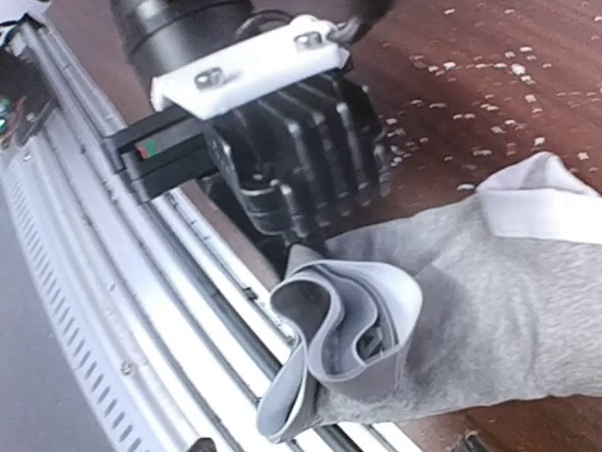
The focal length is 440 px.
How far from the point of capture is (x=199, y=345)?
249 mm

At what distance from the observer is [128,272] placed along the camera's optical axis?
0.291 m

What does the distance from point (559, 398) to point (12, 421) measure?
0.425m

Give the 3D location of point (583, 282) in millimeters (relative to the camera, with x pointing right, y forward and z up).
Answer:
(109, 143, -22)

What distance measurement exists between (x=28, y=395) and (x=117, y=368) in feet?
0.424

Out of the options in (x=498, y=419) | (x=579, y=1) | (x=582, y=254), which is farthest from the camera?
(x=579, y=1)

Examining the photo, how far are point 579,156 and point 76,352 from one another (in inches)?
13.83

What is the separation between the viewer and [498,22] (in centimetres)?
22.0

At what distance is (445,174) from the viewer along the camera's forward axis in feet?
0.698

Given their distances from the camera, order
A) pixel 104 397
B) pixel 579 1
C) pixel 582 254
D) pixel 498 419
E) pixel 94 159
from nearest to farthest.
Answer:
pixel 582 254, pixel 498 419, pixel 579 1, pixel 104 397, pixel 94 159

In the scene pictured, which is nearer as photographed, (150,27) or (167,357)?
(150,27)

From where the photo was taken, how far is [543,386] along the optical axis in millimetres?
148

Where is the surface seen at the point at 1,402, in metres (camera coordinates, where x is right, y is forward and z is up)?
(-0.289, 0.327, -0.167)

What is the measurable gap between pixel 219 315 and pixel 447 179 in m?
0.150

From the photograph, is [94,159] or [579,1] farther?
[94,159]

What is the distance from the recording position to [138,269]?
0.940 ft

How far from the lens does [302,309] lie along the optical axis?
0.154 m

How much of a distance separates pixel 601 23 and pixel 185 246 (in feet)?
0.964

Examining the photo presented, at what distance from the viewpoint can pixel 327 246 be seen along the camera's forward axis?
0.205 m

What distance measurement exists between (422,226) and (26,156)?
1.357 ft

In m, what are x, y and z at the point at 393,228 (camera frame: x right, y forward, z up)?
(0.045, 0.207, -0.001)

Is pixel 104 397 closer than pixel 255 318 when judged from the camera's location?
No

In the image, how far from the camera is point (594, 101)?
185 mm
